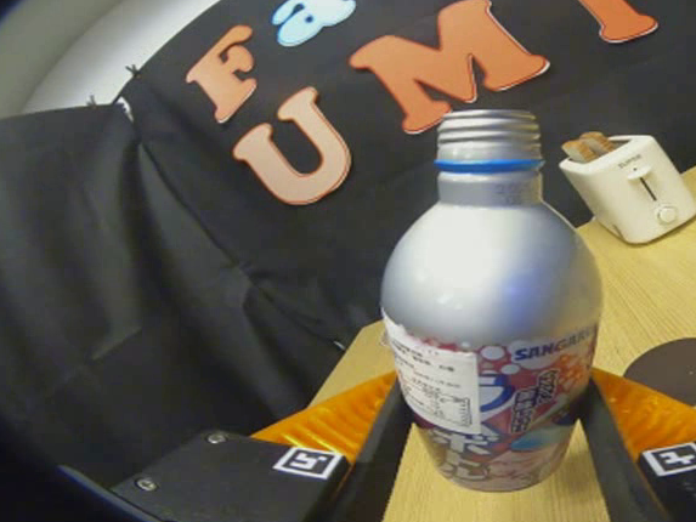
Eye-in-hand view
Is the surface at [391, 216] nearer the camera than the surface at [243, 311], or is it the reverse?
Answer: It's the surface at [391, 216].
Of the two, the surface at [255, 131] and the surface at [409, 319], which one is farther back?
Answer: The surface at [255, 131] is deeper.
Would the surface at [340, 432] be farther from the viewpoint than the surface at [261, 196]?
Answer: No
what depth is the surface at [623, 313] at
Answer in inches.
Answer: 13.4 in from the camera.
